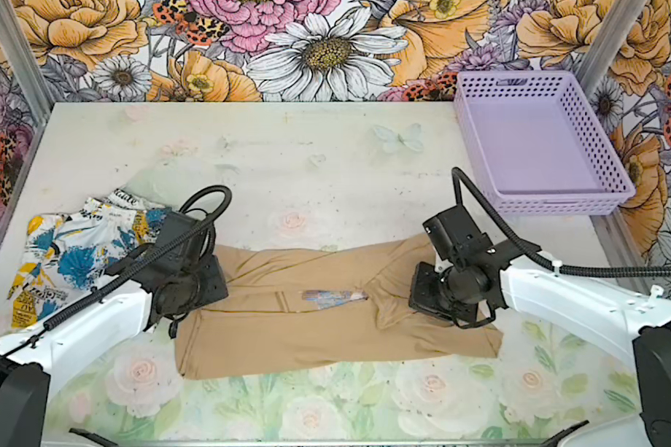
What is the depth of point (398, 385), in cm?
85.6
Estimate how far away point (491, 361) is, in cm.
87.7
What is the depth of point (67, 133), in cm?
118.5
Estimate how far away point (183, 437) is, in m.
0.808
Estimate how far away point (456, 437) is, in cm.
81.1
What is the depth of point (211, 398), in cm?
84.4
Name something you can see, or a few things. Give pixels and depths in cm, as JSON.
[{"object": "lavender plastic basket", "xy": [519, 129], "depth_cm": 121.3}, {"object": "printed white blue yellow shorts", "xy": [66, 258], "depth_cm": 96.0}]
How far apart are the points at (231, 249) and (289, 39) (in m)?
0.445
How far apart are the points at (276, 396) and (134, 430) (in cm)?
21.4
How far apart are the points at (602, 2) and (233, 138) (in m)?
0.782
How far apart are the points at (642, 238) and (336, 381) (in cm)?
64.9
